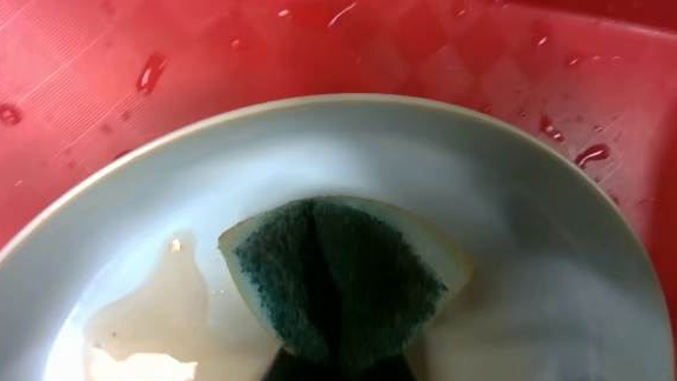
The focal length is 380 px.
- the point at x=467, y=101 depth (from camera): 10 cm
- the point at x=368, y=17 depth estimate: 9 cm
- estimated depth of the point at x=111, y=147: 9 cm
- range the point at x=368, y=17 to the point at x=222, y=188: 5 cm
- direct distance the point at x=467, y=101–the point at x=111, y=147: 9 cm
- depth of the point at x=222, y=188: 8 cm
